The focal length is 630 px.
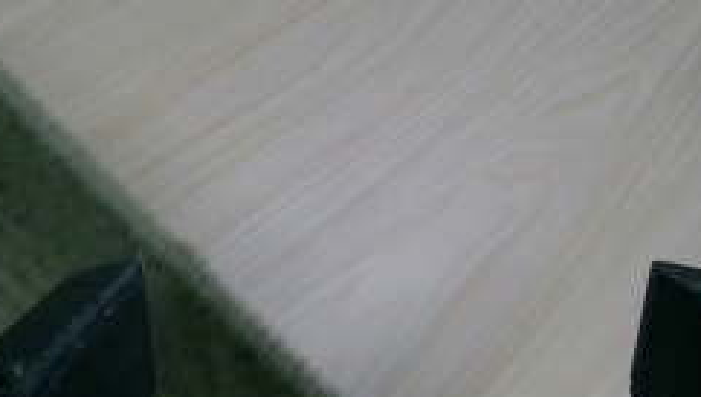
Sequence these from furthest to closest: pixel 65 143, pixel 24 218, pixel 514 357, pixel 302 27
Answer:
pixel 302 27
pixel 24 218
pixel 514 357
pixel 65 143

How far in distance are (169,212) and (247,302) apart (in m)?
0.06

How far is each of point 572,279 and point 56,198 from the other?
0.21 meters

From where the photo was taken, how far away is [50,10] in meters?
0.37

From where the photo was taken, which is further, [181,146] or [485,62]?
[485,62]

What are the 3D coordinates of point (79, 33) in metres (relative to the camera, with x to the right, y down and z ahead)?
(-0.154, -0.093, 0.363)

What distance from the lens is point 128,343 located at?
84mm

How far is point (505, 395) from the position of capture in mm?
247

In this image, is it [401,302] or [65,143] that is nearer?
[65,143]

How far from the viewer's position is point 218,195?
30.0 cm

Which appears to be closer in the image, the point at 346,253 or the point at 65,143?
the point at 65,143

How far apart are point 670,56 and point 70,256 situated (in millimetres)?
337

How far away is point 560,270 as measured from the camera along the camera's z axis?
28.3cm

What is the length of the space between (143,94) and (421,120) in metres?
0.15

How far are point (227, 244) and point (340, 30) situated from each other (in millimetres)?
156

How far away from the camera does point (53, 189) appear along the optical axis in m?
0.20

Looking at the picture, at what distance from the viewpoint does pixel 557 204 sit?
1.000ft

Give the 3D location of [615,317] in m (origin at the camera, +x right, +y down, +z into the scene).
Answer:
(0.114, 0.052, 0.270)

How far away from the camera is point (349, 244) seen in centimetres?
28.6

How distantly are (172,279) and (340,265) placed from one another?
139mm

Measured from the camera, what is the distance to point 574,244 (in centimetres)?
29.1

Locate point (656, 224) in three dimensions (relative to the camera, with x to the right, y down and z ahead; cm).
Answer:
(14.5, 1.3, 30.0)

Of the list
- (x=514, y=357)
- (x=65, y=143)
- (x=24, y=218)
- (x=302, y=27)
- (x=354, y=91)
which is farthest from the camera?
(x=302, y=27)
